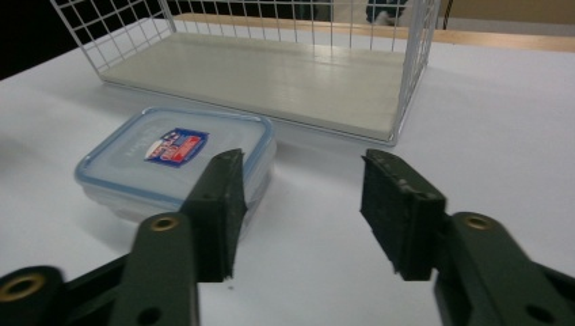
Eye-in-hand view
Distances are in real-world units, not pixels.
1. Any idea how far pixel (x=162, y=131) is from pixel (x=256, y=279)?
12.7 cm.
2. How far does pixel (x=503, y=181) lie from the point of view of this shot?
20.4 cm.
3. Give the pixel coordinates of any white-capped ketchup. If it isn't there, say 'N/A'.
N/A
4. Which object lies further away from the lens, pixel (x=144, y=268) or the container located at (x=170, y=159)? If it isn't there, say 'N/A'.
The container located at (x=170, y=159).
